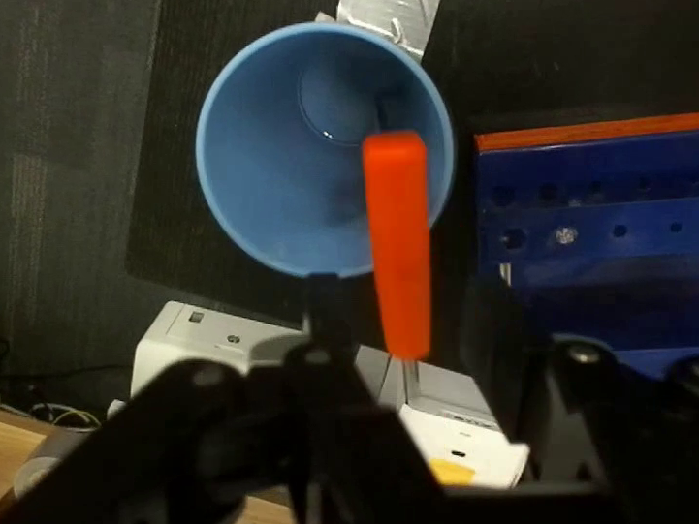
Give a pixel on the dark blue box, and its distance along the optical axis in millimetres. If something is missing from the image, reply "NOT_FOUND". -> <697, 237>, 306 mm
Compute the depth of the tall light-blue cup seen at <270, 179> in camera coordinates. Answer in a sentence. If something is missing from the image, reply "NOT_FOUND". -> It's 305 mm away.
